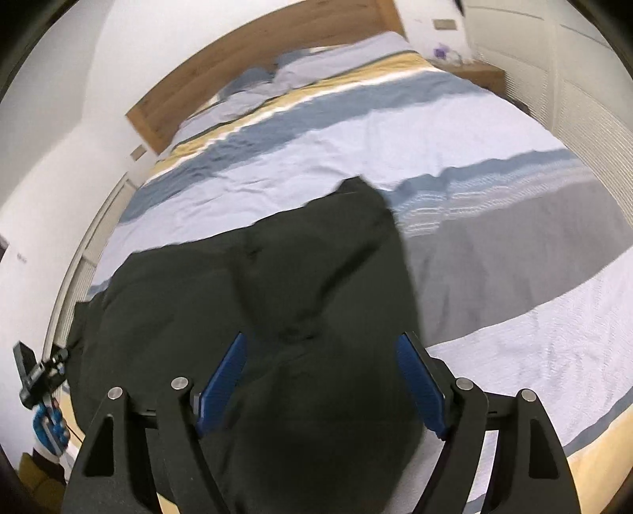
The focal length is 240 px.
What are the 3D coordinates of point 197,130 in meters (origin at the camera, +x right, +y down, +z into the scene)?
(-0.682, -0.754, 1.046)

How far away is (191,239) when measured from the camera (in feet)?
1.68

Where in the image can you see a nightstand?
(474,73)

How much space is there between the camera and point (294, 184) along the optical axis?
1.512 feet

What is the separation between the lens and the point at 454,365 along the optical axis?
19.2 centimetres

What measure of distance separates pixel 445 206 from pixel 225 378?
1.068ft

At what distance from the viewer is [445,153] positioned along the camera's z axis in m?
0.36

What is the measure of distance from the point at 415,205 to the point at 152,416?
0.35 m

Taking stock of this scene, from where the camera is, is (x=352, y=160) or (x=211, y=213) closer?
(x=352, y=160)

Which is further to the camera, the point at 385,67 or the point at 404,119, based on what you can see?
the point at 385,67

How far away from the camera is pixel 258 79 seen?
3.234 ft

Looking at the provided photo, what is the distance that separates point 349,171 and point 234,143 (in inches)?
22.78

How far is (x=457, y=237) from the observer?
0.879 ft

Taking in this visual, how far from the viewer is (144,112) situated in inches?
41.83

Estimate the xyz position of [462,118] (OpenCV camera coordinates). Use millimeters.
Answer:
(317, -337, 403)

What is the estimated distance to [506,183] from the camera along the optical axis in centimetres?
27.5

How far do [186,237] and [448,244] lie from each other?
22.01 inches

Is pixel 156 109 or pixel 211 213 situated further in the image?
pixel 156 109
